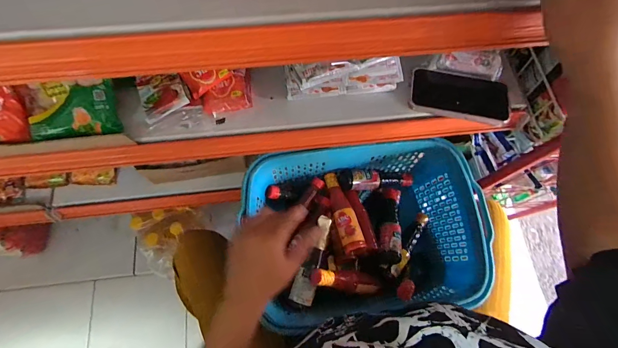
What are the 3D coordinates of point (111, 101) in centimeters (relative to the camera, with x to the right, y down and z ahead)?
(-27.2, -10.0, 44.2)

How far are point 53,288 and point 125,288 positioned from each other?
0.873ft

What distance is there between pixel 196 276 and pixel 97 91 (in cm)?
37.4

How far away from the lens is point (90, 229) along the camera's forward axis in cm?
104.6

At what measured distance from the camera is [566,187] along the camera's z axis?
0.33m

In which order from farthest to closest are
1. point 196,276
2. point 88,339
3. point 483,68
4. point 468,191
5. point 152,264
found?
1. point 88,339
2. point 152,264
3. point 196,276
4. point 468,191
5. point 483,68

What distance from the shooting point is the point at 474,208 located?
52.7 centimetres

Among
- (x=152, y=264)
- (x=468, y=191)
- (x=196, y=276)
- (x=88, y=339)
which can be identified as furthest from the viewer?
(x=88, y=339)

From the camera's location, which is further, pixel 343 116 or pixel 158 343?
pixel 158 343

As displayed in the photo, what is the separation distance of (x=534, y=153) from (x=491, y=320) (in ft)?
1.14

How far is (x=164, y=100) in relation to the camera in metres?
0.44

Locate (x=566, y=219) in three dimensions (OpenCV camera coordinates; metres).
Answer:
(0.279, 0.049, 0.345)

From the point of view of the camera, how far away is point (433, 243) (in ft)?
2.15

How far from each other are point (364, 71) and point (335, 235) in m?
0.30

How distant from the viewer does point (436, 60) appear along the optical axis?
1.604 ft

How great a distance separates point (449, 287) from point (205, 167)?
1.665 ft

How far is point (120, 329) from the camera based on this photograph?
3.495 ft

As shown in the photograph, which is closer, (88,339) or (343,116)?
(343,116)

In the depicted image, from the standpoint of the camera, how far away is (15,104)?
424 millimetres

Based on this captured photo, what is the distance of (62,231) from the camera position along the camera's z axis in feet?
3.47

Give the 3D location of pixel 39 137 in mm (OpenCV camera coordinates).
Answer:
(-358, -49, 427)

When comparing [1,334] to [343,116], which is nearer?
[343,116]

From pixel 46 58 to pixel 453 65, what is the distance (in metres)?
0.50
